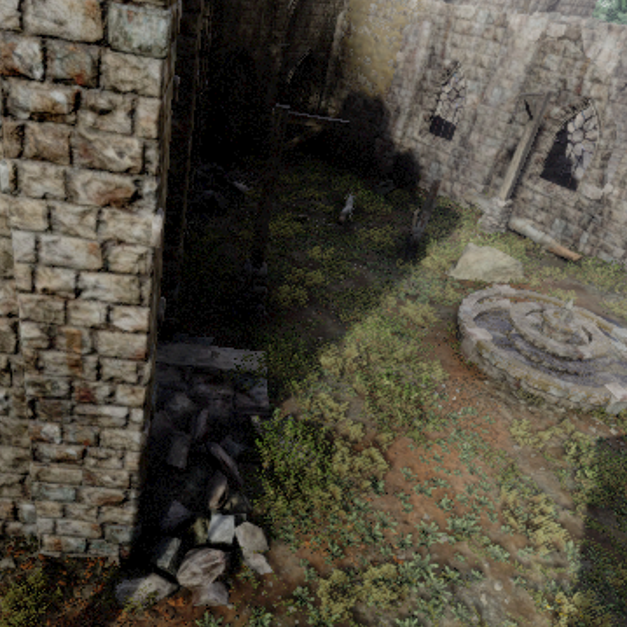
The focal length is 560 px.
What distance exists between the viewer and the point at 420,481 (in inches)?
375

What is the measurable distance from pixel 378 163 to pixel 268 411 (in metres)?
18.3

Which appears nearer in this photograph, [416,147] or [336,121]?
[336,121]

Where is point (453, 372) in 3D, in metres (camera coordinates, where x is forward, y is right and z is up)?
(12.46, 2.87, -1.24)

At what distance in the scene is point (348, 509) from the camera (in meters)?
8.78

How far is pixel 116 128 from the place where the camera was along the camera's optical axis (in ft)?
14.4

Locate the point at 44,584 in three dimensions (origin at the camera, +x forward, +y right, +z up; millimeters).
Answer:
(6732, -3399, -3406)

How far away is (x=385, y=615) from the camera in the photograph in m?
7.54

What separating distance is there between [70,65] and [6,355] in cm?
327

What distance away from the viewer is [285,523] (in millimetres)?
8358

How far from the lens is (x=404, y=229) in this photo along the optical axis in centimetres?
1977

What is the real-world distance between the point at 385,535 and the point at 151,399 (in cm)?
410

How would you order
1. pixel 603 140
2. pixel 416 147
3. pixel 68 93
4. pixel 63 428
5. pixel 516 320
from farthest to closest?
1. pixel 416 147
2. pixel 603 140
3. pixel 516 320
4. pixel 63 428
5. pixel 68 93

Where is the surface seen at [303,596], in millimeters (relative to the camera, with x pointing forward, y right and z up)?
(7448, -185, -3679)

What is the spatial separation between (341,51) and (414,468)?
22661mm

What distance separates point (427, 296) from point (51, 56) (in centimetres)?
1256

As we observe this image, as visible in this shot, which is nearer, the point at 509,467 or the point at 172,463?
the point at 172,463

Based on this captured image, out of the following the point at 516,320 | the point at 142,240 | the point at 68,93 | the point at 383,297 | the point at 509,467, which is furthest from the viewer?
the point at 383,297

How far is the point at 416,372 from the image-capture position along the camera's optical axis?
12164 mm

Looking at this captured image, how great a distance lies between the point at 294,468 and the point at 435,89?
19314mm

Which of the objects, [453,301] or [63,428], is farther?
[453,301]

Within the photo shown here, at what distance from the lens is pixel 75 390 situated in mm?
5763

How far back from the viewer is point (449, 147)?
2328cm
